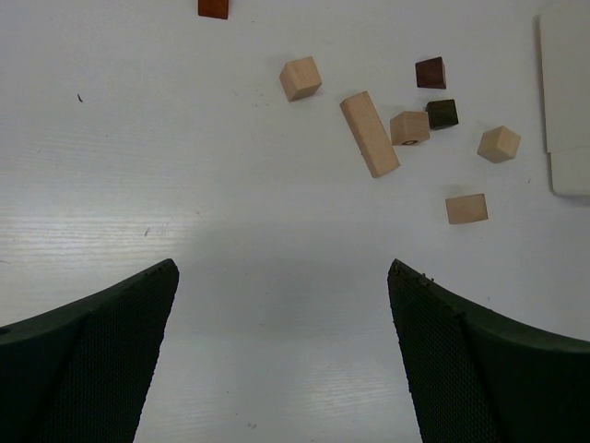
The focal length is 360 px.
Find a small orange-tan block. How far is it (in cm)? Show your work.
Pixel: (300, 76)
Opposite edges: (294, 61), (306, 97)
Apparent span = sqrt((306 - 294)**2 + (97 - 61)**2) = 38 px
Physical span ~ 3.8 cm
Depth = focal length * physical span / apparent span = 360 * 3.8 / 38 = 36.0 cm
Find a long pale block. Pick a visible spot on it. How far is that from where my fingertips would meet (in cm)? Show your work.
Where the fingertips would meet: pixel (280, 265), depth ~ 14.9 cm
Long pale block: pixel (371, 137), depth ~ 38.7 cm
Ahead = object depth - fingertip depth = 38.7 - 14.9 = 23.8 cm
Right of the fingertips ~ 8.8 cm
Down from the fingertips ~ -10.9 cm
Straight-line distance = sqrt(ahead**2 + right**2 + down**2) = sqrt(23.8**2 + 8.8**2 + (-10.9)**2) = 27.6 cm
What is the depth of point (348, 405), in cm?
37.8
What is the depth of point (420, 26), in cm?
42.9
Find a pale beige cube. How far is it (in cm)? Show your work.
Pixel: (499, 147)
Opposite edges: (493, 162), (505, 127)
Apparent span = sqrt((505 - 493)**2 + (162 - 127)**2) = 37 px
Physical span ~ 4.3 cm
Depth = focal length * physical span / apparent span = 360 * 4.3 / 37 = 41.8 cm
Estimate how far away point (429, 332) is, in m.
0.104
